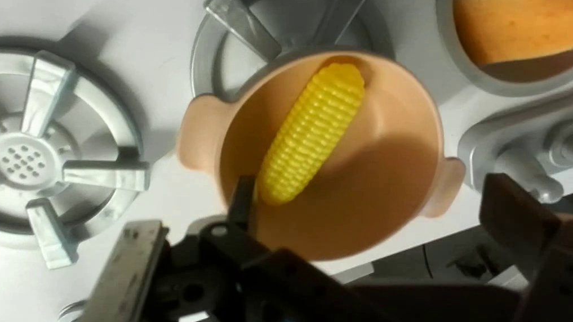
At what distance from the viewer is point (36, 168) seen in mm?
249

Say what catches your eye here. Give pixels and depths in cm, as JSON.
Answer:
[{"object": "yellow corn cob", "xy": [312, 133], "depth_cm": 21.4}, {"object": "tan bowl", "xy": [387, 169], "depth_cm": 24.4}]

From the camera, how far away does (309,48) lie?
0.195 metres

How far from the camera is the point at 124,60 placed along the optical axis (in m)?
0.242

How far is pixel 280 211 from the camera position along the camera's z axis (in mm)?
241

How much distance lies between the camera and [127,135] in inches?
9.95

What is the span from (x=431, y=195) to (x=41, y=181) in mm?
227

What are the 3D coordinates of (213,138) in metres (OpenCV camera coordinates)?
(-0.033, -0.011, 0.191)

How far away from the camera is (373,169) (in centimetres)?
25.1

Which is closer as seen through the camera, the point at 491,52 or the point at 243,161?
the point at 243,161

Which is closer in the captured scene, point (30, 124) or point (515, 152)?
point (30, 124)

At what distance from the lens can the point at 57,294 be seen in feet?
1.026

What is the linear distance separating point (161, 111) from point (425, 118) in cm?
15.7

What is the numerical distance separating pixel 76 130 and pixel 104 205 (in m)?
0.052

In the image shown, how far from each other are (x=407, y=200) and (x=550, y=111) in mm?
159

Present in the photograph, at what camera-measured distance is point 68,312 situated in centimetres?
31.7

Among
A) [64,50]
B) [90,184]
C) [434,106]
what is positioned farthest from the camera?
[90,184]

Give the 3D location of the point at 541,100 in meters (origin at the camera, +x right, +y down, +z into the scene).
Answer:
(0.196, -0.047, 0.311)
